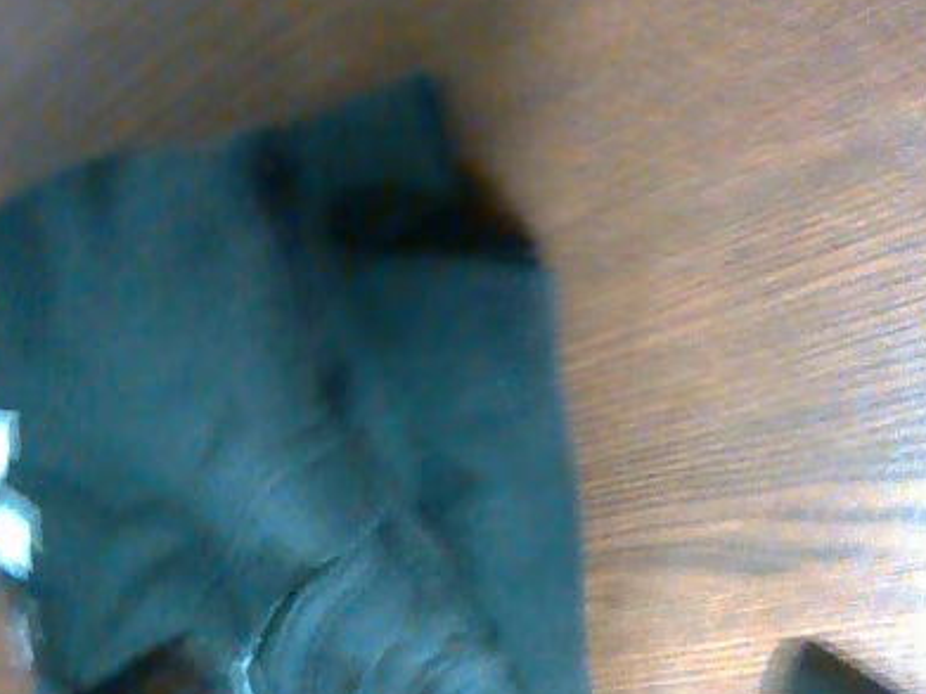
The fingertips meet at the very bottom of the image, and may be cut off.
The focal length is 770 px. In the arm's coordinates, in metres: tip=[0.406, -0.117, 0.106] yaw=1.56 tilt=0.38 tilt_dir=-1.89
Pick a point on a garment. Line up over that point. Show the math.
Garment: pixel (252, 325)
Spot straight below the gripper: (649, 401)
Error right in the image ≈ -0.104 m
Error up in the image ≈ 0.016 m
Image right, in the arm's axes = (cos(yaw), sin(yaw)) = (cos(1.56), sin(1.56)) = (0.011, 1.000)
Image up, in the arm's axes = (-sin(yaw), cos(yaw)) = (-1.000, 0.011)
Move = error right × image right + error up × image up = -0.104 × (0.011, 1.000) + 0.016 × (-1.000, 0.011) = (-0.017, -0.104) m
Target = tip + move = (0.406, -0.117) + (-0.017, -0.104) = (0.389, -0.221) m
Length of the move = √((-0.017)² + (-0.104)²) = 0.105 m
Lined up before moving (within 0.02 m)? 0.105 ≥ 0.02, so no
